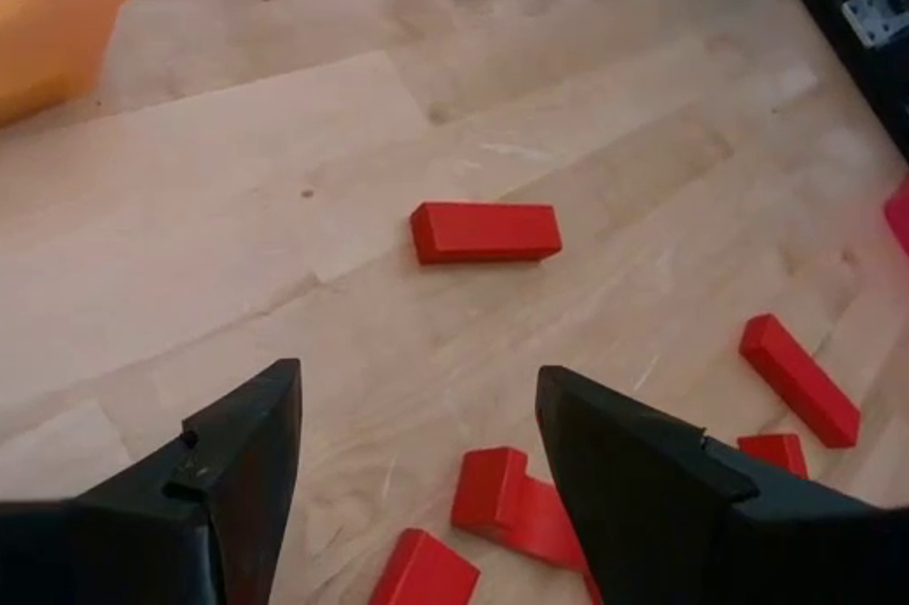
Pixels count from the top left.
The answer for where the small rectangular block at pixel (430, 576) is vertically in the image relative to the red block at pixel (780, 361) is down.
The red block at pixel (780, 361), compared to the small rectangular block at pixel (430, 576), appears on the right side in the image.
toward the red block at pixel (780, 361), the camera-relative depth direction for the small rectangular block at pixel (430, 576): farther
